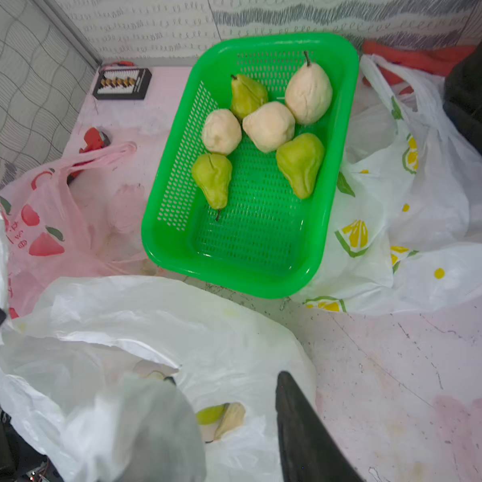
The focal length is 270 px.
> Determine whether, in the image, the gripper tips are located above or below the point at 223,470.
above
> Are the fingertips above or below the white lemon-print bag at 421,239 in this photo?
below
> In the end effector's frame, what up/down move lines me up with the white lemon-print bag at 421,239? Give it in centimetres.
down 6.7 cm
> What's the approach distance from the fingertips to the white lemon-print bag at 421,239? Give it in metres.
0.238 m
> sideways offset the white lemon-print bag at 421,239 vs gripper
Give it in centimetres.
right 24.4 cm
